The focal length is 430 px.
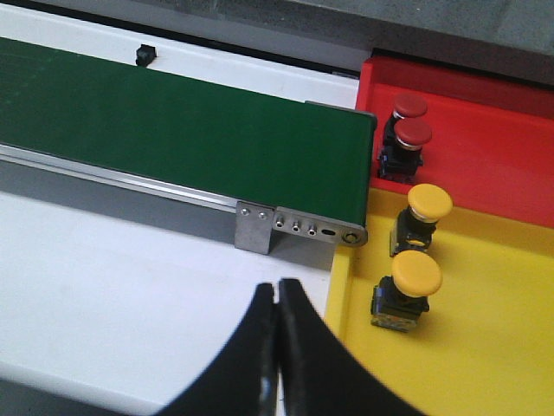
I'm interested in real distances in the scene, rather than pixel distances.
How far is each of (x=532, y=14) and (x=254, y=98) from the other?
43.4cm

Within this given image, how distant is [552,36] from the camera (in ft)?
1.820

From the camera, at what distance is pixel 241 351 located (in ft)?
0.259

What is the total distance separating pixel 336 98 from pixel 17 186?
0.395m

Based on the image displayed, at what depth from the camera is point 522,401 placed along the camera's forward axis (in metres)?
0.337

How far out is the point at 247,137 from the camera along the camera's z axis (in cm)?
41.0

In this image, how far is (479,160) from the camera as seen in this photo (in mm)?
521

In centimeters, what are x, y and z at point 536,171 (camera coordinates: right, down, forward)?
(31.5, -3.2, 51.7)

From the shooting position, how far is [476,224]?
43.3 centimetres

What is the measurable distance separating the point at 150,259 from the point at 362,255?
20.1cm

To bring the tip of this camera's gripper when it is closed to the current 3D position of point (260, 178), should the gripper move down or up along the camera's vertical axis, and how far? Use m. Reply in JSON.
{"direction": "up", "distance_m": 0.049}

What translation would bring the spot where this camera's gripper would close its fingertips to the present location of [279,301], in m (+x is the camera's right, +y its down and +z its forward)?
(-0.002, -0.007, -0.015)

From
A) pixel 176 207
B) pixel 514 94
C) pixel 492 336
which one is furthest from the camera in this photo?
pixel 514 94

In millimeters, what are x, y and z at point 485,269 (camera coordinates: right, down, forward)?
(204, 69, 417)

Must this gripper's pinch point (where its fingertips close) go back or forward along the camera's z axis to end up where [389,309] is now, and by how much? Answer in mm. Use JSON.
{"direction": "forward", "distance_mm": 229}

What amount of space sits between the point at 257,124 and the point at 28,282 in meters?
0.248

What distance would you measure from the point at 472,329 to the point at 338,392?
35.8 cm

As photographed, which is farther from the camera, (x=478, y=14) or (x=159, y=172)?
(x=478, y=14)

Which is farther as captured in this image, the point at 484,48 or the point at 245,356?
the point at 484,48

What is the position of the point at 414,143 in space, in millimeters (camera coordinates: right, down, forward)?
(138, -54, 423)

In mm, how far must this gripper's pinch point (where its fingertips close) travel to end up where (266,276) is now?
279

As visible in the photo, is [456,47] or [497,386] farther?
[456,47]

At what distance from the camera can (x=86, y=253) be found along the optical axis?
15.38 inches

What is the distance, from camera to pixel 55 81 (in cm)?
43.5

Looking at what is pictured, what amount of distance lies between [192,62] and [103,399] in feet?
1.460

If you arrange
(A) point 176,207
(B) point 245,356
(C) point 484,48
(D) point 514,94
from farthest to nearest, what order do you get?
(D) point 514,94
(C) point 484,48
(A) point 176,207
(B) point 245,356

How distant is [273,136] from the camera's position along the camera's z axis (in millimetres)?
414
